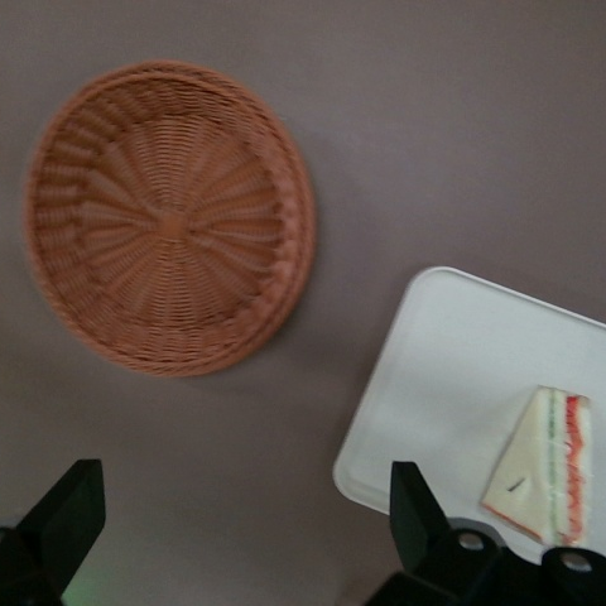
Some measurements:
**What distance is the basket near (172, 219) from the robot's fingertips? I need it in mm. A rough figure will do. Just the number.**
377

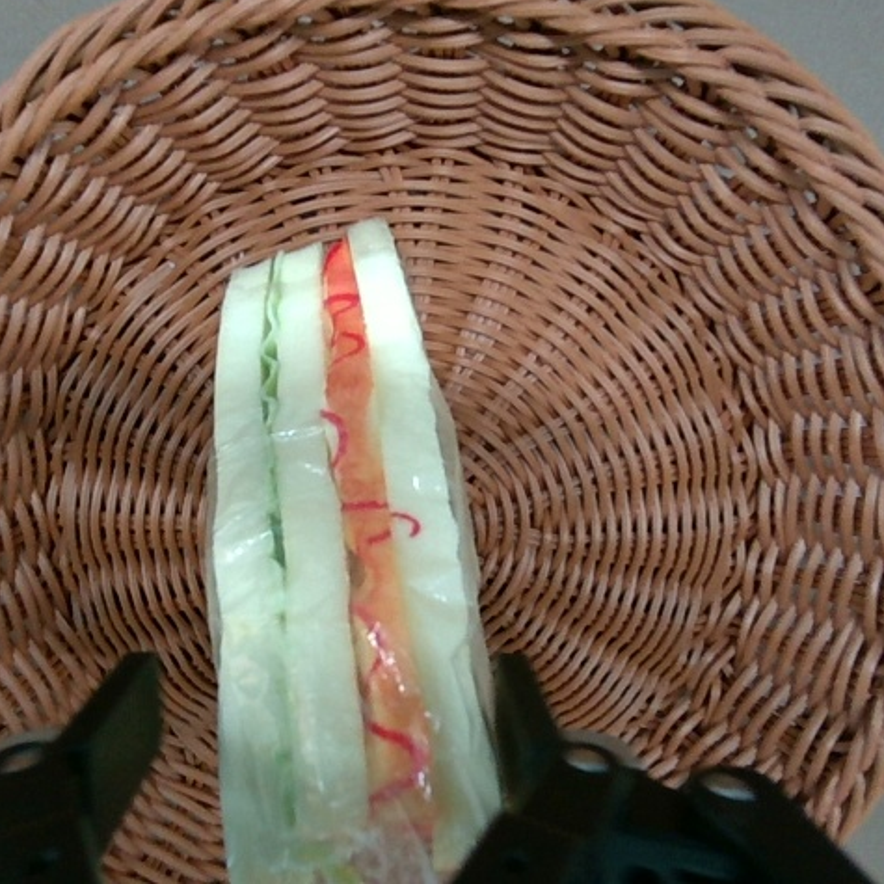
**What distance is the sandwich near (343, 551) from the robot's fingertips? I need it in mm. A rough figure will do. Just the number.**
43

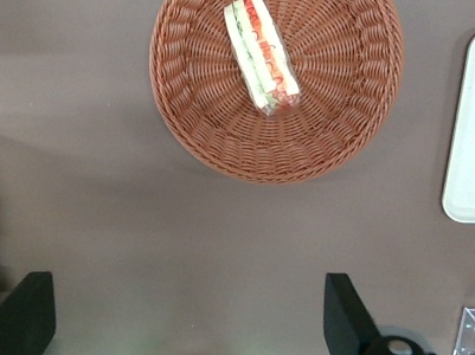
**What distance is the reddish-brown wicker basket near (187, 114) from the robot's fingertips? I need it in mm. A rough figure will do. Just the number.**
421

